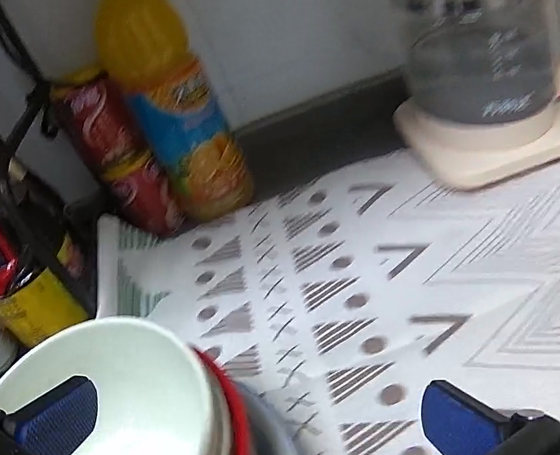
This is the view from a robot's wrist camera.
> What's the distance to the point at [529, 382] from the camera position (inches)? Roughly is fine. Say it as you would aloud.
eleven inches
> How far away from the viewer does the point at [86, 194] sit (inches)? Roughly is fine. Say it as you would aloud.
twenty-two inches
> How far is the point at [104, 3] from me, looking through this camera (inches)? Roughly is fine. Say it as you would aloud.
sixteen inches
